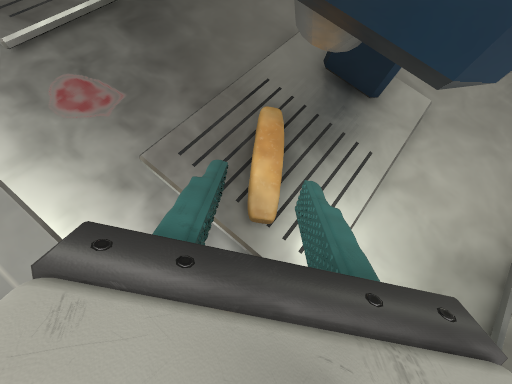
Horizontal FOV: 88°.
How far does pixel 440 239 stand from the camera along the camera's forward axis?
307mm

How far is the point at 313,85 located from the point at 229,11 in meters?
0.191

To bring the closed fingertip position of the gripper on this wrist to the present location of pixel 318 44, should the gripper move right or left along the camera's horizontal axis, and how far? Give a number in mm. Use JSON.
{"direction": "right", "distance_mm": 29}

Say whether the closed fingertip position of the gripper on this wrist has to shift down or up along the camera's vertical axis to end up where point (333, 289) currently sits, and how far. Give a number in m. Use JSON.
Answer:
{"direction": "down", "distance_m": 0.030}

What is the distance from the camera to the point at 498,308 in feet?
0.929

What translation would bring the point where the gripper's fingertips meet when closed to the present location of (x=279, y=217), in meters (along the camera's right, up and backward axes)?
(0.019, -0.030, -0.086)

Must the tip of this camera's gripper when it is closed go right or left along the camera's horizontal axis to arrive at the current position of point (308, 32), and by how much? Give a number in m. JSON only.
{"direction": "right", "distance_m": 0.023}

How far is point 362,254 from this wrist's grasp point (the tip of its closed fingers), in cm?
9.0

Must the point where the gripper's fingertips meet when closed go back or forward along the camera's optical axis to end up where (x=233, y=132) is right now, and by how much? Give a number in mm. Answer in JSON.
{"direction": "forward", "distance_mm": 120}

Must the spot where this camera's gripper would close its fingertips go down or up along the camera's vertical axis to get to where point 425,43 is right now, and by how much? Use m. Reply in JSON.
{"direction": "up", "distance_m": 0.043}

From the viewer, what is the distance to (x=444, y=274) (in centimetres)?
28.9

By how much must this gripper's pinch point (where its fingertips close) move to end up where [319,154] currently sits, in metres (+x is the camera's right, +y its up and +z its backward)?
(0.070, 0.040, -0.126)

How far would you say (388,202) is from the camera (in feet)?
1.037

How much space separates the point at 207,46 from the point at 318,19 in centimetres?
29.2

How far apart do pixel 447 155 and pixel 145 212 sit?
389 mm

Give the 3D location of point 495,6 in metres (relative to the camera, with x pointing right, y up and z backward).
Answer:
(0.062, 0.048, -0.069)

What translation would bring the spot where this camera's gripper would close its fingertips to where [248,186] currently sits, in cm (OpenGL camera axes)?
(-1.2, 0.2, -9.4)

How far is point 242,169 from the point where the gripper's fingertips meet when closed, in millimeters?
105

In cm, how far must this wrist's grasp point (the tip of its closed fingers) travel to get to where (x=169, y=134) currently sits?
15.6

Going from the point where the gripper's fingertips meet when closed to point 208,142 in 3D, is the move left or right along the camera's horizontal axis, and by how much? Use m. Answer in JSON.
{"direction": "left", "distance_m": 0.057}
